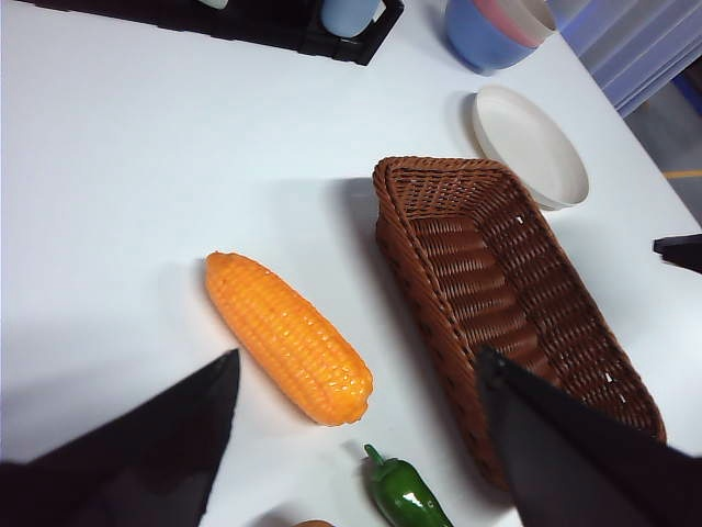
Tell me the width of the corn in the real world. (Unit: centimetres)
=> 5.0
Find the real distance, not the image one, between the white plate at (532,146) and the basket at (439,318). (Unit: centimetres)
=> 45.6
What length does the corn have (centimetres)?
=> 14.0
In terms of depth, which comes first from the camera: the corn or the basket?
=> corn
